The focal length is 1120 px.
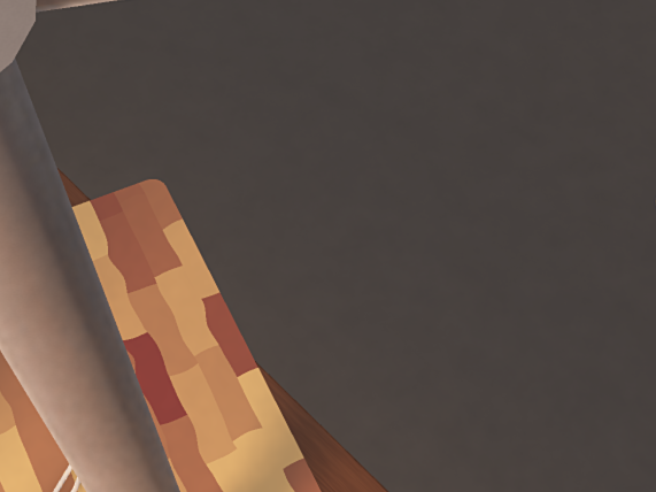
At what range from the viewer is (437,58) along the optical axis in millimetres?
2274

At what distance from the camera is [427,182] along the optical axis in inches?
83.01

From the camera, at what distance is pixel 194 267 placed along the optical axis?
1079 mm

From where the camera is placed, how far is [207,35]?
7.481ft

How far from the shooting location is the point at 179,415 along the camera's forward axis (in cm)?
99.8

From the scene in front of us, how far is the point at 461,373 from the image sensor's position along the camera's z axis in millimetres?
1900
